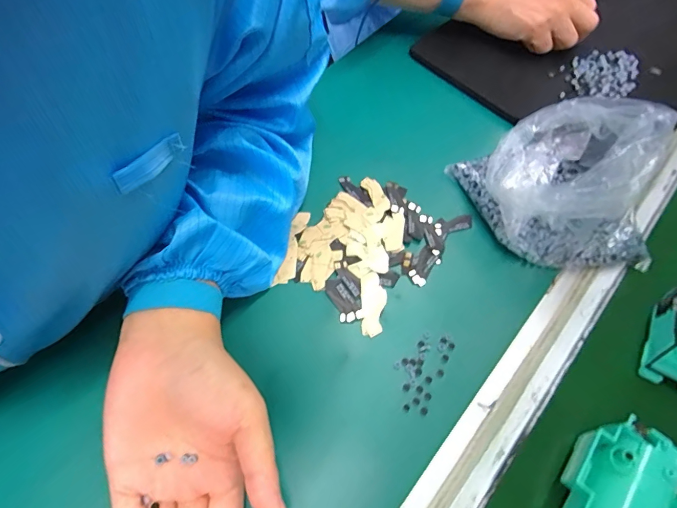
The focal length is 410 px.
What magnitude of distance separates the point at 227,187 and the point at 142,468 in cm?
17.9

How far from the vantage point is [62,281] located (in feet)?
0.707

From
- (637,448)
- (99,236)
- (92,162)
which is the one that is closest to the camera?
(92,162)

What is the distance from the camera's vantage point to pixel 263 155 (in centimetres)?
28.2

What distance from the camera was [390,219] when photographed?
34.2 centimetres

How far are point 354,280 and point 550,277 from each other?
0.159 meters

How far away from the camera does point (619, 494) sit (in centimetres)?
23.4

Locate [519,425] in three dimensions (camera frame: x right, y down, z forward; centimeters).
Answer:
(12.5, 11.8, 28.1)

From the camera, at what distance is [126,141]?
7.56 inches

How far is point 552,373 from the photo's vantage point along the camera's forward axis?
29.8 cm

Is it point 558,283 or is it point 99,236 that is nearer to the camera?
point 99,236

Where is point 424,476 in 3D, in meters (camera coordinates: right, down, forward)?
(0.055, 0.144, 0.263)

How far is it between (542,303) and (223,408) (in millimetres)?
248

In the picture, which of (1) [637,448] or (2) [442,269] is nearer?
(1) [637,448]

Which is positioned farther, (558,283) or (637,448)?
(558,283)

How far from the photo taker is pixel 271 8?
227 millimetres

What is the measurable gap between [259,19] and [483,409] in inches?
11.19

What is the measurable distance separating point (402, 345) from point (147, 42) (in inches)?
9.47

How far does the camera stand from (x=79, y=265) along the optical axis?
216 mm

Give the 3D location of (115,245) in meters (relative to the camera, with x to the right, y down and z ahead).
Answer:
(-0.125, -0.005, 0.225)

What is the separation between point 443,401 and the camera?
0.922ft

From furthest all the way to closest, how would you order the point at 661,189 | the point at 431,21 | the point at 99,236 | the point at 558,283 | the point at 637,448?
the point at 431,21, the point at 661,189, the point at 558,283, the point at 637,448, the point at 99,236

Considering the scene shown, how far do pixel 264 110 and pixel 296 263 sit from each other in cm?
11.9
